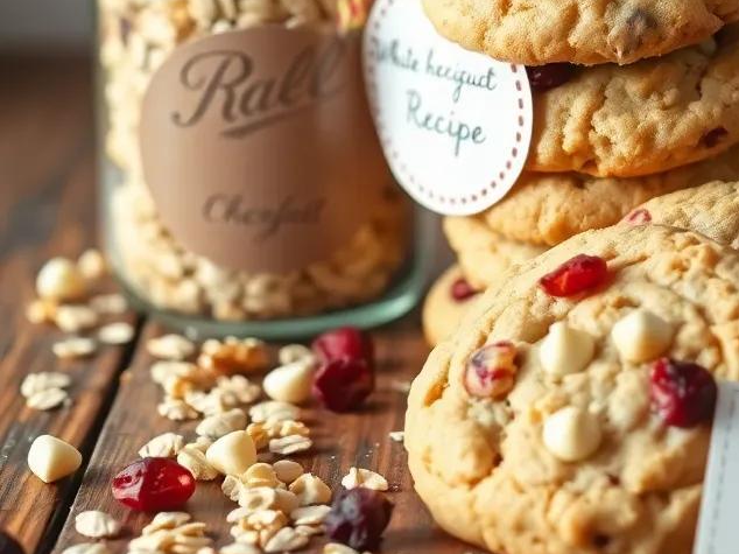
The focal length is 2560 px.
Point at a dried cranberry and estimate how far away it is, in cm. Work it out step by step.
Position in the image: (153, 485)
Edge pixels: (112, 486), (194, 484)
Apparent size = sqrt((194 - 112)^2 + (486 - 484)^2) = 82 px
True size ≈ 1.7 cm
Depth = focal length * true size / apparent size = 2560 * 1.7 / 82 = 53.1 cm
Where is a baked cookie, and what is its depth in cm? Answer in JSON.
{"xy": [596, 398], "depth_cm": 50.5}
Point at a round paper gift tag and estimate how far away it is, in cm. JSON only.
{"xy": [443, 109], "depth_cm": 58.8}
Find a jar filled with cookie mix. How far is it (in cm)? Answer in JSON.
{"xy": [248, 61], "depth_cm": 59.7}
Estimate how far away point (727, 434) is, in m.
0.50
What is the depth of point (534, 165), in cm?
56.6
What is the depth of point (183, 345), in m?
0.62
